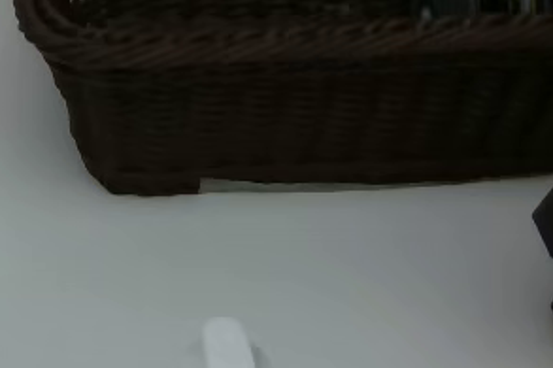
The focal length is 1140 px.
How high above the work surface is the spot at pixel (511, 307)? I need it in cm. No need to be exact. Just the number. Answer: 0
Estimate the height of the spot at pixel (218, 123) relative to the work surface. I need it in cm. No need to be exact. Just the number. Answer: 5
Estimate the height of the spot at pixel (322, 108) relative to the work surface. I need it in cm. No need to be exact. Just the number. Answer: 6
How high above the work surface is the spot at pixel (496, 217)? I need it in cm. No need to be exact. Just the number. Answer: 0
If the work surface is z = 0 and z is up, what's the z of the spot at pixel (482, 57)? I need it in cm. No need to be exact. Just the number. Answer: 9
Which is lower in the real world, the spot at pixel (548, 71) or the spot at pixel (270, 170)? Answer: spot at pixel (270, 170)
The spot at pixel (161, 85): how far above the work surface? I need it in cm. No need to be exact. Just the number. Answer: 8
